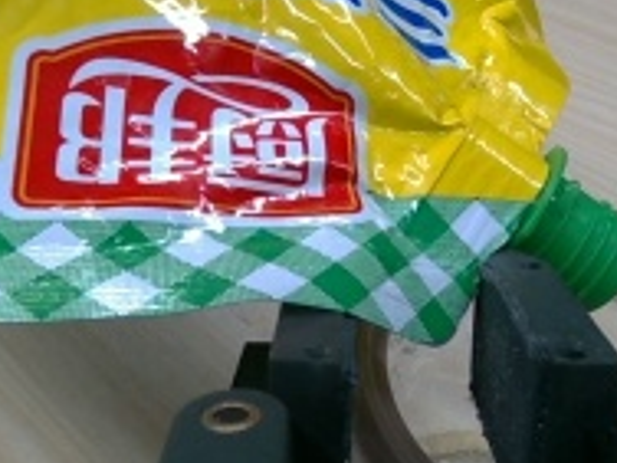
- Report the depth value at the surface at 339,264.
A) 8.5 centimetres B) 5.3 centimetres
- A
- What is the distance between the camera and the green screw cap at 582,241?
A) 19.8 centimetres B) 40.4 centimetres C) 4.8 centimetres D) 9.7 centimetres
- D
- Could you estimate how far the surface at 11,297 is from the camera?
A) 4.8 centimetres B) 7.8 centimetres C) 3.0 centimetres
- B
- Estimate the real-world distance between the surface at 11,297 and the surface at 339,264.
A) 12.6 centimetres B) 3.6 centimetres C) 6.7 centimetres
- B
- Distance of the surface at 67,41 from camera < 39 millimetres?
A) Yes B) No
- B
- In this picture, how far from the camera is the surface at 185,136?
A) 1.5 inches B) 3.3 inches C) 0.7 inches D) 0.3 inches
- B
